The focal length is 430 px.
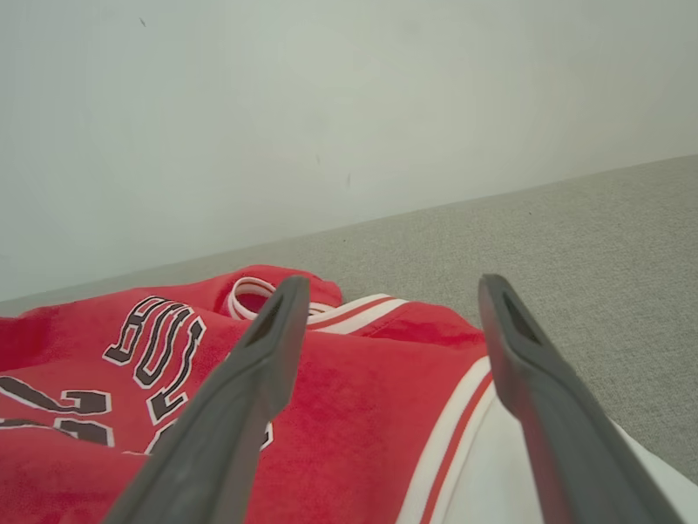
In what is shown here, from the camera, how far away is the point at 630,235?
0.28 meters

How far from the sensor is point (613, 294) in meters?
0.24

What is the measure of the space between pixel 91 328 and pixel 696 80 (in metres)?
0.67

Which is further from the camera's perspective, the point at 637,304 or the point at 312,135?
the point at 312,135

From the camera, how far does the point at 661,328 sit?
0.21 meters

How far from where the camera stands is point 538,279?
0.27 meters

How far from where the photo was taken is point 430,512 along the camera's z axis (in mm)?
164

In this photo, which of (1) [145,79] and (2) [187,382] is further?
(1) [145,79]

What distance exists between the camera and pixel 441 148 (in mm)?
550

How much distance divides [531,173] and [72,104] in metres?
0.60

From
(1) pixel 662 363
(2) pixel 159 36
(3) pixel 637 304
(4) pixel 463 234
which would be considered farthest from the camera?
(2) pixel 159 36

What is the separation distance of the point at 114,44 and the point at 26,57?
117mm

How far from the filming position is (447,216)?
1.291 feet

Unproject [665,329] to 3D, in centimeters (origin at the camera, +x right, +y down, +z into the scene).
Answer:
(16.8, 3.7, 20.8)

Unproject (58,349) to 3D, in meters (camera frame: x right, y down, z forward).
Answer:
(-0.188, 0.056, 0.303)

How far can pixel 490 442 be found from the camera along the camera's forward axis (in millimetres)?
174

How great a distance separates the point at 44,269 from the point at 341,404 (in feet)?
2.23
